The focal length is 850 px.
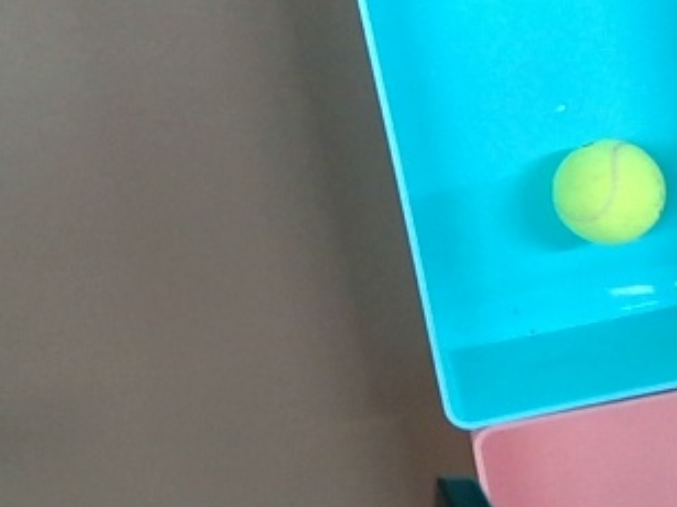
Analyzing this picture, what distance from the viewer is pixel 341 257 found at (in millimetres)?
593

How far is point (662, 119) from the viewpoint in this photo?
22.93 inches

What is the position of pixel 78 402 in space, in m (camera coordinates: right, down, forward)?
(-0.189, 0.108, 0.609)

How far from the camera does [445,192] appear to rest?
589mm

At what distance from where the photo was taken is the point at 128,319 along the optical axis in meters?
0.597

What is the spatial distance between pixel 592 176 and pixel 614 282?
0.332ft

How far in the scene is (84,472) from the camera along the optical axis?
622mm

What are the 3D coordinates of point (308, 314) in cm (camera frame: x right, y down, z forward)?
(-2.2, 4.2, 60.1)

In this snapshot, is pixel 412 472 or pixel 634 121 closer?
pixel 634 121

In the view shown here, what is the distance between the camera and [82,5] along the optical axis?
547 millimetres

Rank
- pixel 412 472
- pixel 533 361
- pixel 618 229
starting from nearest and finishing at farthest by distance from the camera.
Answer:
pixel 618 229 → pixel 533 361 → pixel 412 472

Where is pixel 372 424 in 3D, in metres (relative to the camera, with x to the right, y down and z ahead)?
(0.022, 0.121, 0.621)

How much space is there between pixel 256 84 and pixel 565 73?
20.5cm

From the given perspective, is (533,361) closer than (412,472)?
Yes

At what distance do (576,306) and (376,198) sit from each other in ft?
0.520

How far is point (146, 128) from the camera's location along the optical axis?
56.7cm

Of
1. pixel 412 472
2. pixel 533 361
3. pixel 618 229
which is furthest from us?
pixel 412 472

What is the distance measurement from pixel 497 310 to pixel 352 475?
0.157m

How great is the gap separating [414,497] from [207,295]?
209mm

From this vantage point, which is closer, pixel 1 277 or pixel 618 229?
pixel 618 229

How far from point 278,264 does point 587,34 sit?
0.842ft

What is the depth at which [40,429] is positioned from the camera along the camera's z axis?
2.011 ft

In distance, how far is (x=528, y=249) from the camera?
0.601m
